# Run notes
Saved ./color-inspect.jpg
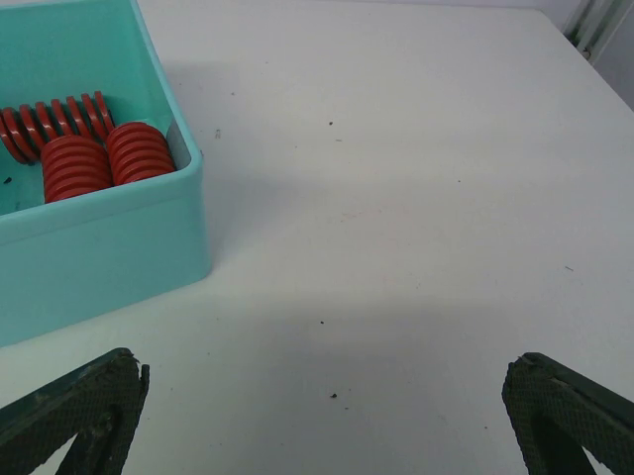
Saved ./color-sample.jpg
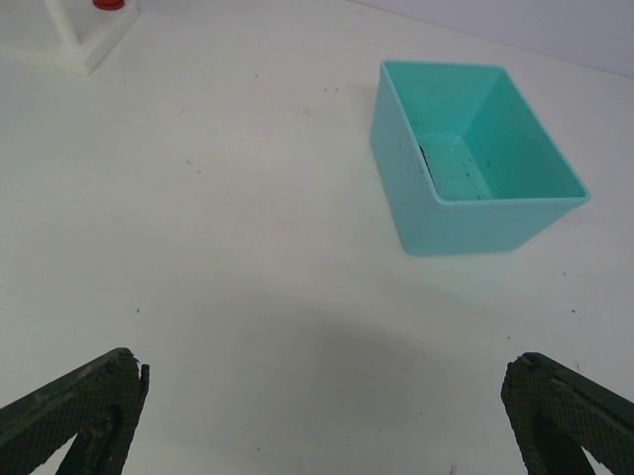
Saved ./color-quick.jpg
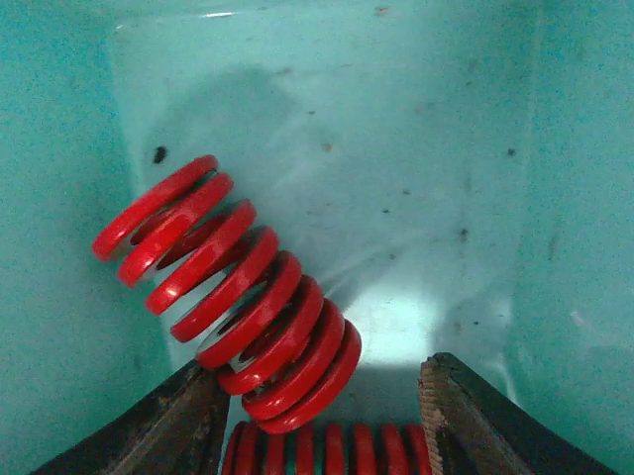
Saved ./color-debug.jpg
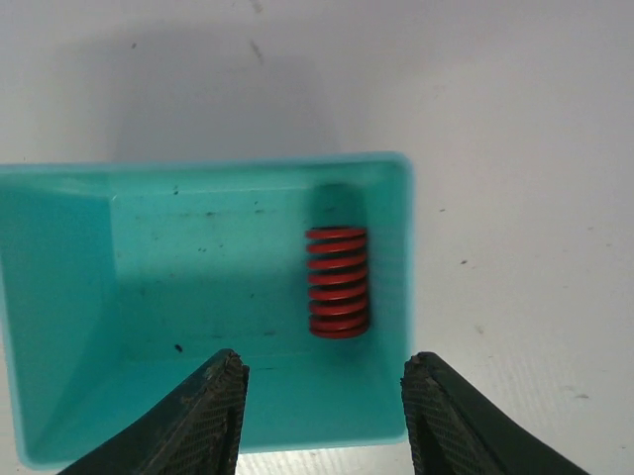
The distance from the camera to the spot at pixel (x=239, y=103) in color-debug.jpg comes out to 197 millimeters.
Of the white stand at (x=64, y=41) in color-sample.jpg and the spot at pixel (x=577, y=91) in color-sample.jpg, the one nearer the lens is the white stand at (x=64, y=41) in color-sample.jpg.
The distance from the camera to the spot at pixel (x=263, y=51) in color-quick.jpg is 86 millimeters.
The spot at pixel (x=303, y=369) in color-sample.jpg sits 228 millimeters from the camera.
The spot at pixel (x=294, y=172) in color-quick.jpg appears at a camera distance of 91 millimeters.
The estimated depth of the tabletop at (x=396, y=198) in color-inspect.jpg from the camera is 219 millimeters.
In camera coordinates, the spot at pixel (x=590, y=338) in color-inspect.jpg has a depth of 175 millimeters.
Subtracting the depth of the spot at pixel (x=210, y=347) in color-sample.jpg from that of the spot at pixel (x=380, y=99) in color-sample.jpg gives 74 millimeters.
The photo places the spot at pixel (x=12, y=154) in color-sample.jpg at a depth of 289 millimeters.
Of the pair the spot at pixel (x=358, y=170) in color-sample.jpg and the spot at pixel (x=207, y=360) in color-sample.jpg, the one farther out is the spot at pixel (x=358, y=170) in color-sample.jpg.
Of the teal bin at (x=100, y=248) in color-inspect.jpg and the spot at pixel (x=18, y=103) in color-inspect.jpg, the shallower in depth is the teal bin at (x=100, y=248) in color-inspect.jpg.
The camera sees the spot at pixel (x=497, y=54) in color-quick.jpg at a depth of 83 millimeters.
